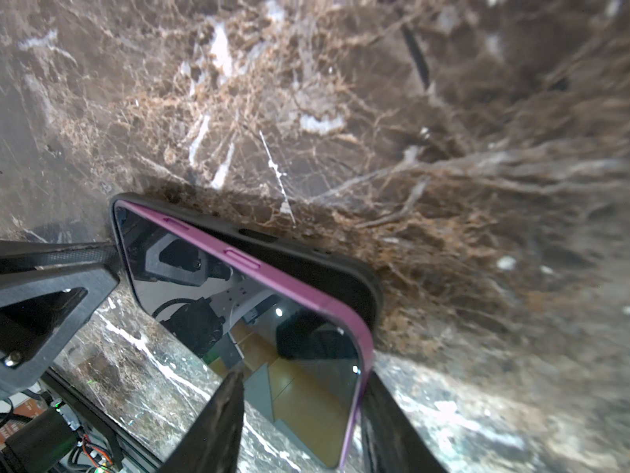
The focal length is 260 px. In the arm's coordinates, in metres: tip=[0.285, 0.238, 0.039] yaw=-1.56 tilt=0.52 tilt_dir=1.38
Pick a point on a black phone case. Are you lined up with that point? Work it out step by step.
Black phone case: at (339, 274)
Going straight down, the gripper lands at: (328, 336)
Gap right in the image ≈ 0.006 m
Gap up in the image ≈ 0.035 m
Image right, in the arm's axes = (cos(yaw), sin(yaw)) = (cos(-1.56), sin(-1.56)) = (0.011, -1.000)
Image up, in the arm's axes = (-sin(yaw), cos(yaw)) = (1.000, 0.011)
Move = gap right * image right + gap up * image up = 0.006 * (0.011, -1.000) + 0.035 * (1.000, 0.011) = (0.035, -0.006) m
New position = tip + move = (0.285, 0.238) + (0.035, -0.006) = (0.320, 0.232) m
Length of the move = sqrt(0.035^2 + (-0.006)^2) = 0.036 m
Lined up (within 0.02 m)? 0.036 >= 0.02, so no
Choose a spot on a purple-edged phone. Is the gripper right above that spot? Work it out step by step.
Purple-edged phone: at (195, 271)
Going straight down, the gripper lands at: (328, 336)
Gap right in the image ≈ -0.055 m
Gap up in the image ≈ 0.026 m
Image right, in the arm's axes = (cos(yaw), sin(yaw)) = (cos(-1.56), sin(-1.56)) = (0.011, -1.000)
Image up, in the arm's axes = (-sin(yaw), cos(yaw)) = (1.000, 0.011)
Move = gap right * image right + gap up * image up = -0.055 * (0.011, -1.000) + 0.026 * (1.000, 0.011) = (0.025, 0.055) m
New position = tip + move = (0.285, 0.238) + (0.025, 0.055) = (0.310, 0.293) m
Length of the move = sqrt(0.025^2 + 0.055^2) = 0.060 m
Lined up (within 0.02 m)? 0.060 >= 0.02, so no
